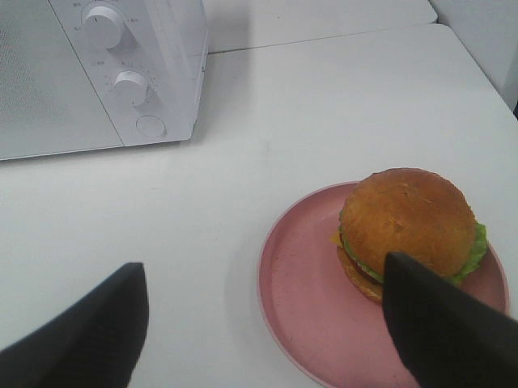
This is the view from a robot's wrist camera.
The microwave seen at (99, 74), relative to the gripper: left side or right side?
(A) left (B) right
(A)
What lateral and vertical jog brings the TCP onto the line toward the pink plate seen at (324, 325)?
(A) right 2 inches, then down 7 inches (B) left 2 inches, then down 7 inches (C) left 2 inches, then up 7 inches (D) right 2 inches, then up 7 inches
(A)
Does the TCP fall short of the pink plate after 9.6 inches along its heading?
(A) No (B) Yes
(A)
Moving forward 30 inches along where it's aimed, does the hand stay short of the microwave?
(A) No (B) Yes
(A)
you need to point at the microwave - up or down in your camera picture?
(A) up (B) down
(A)
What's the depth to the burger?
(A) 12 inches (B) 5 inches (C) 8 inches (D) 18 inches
(A)
